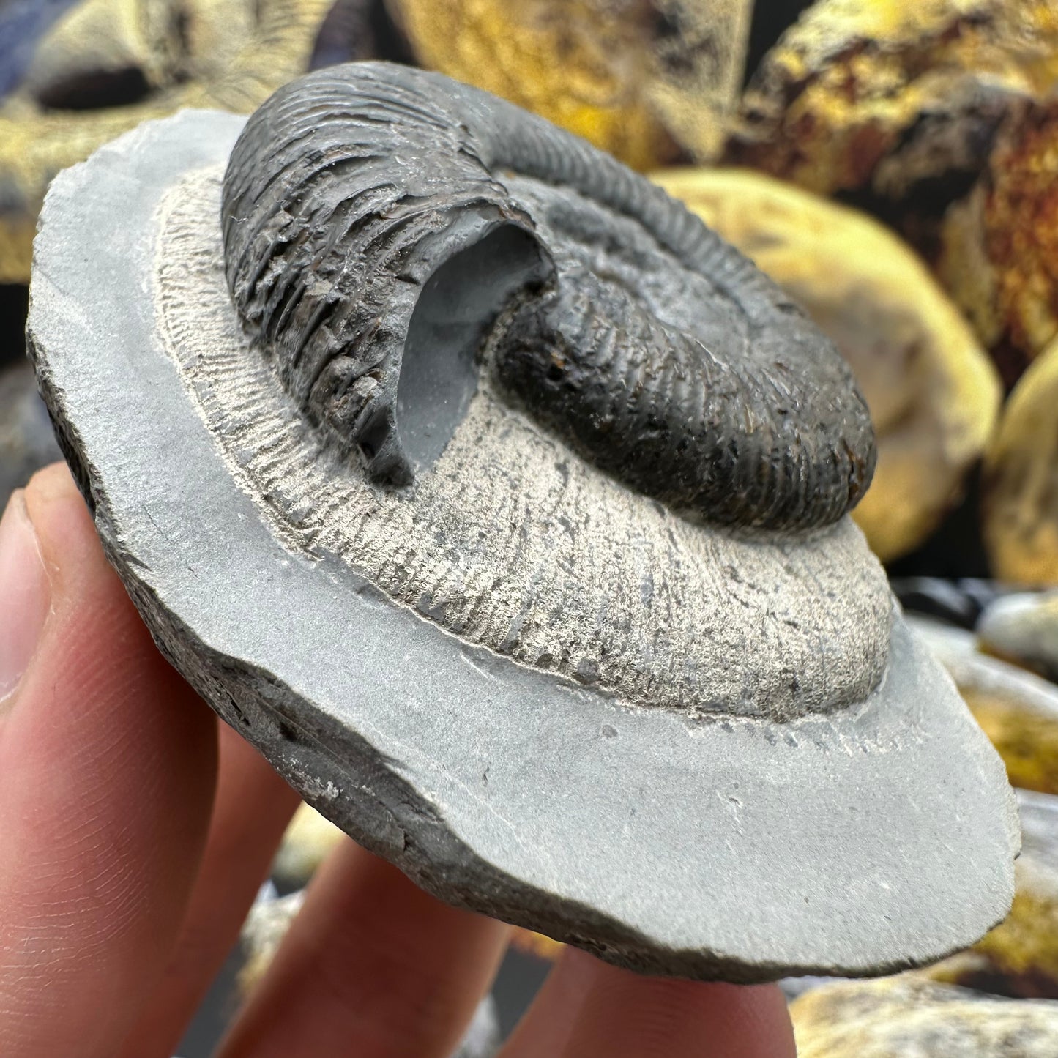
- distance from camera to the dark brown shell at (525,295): 10.8 cm
